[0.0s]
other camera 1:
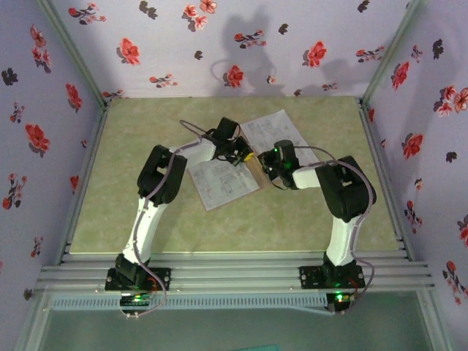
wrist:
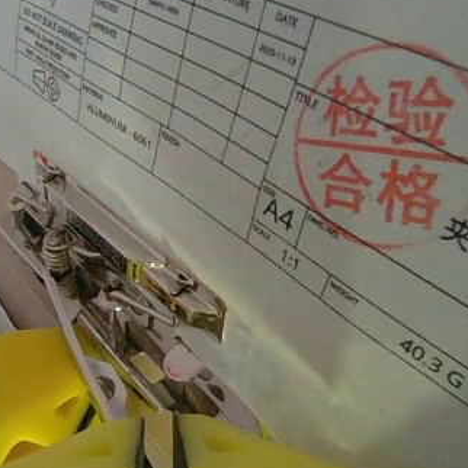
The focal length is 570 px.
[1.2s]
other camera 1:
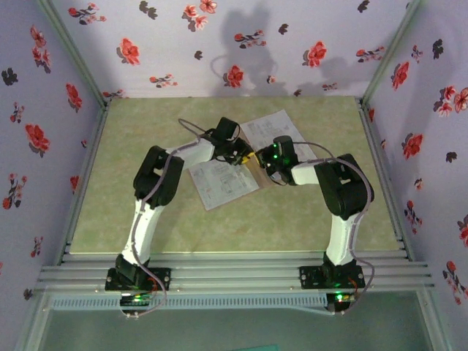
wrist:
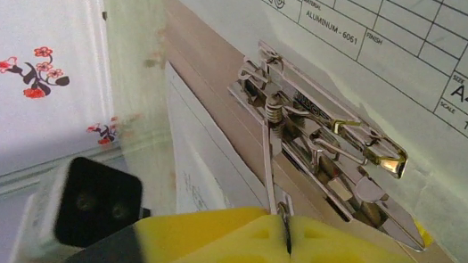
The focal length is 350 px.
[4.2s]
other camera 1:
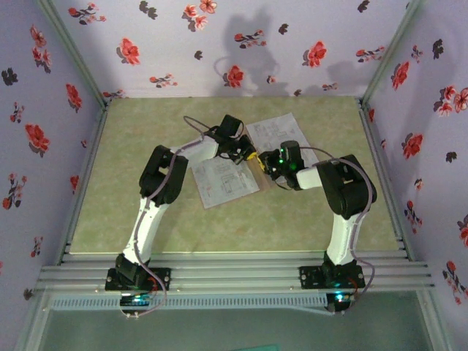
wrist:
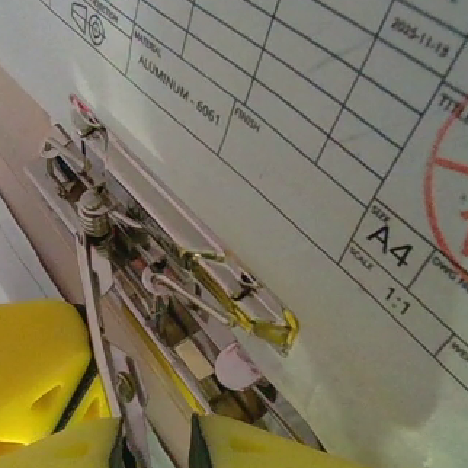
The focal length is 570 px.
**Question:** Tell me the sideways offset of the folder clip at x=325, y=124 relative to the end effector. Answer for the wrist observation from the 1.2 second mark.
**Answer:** Right 1.1 cm

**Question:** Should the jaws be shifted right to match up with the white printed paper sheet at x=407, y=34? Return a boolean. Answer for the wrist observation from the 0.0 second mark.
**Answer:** True

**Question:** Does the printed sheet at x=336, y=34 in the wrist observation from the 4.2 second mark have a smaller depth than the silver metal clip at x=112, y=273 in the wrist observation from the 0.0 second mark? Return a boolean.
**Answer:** True

